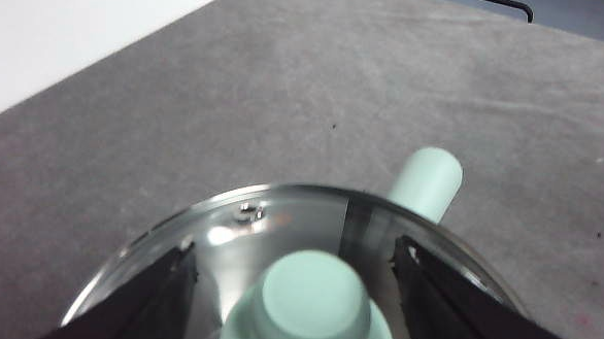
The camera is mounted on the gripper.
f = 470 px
- If both were identical tools, which would look larger to this wrist camera, the mint-green knob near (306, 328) or the lid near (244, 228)? Format: JSON
- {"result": "the mint-green knob"}
- Would the lid need a longer hook than the mint-green knob to pull it in to the camera? Format: JSON
- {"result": "yes"}
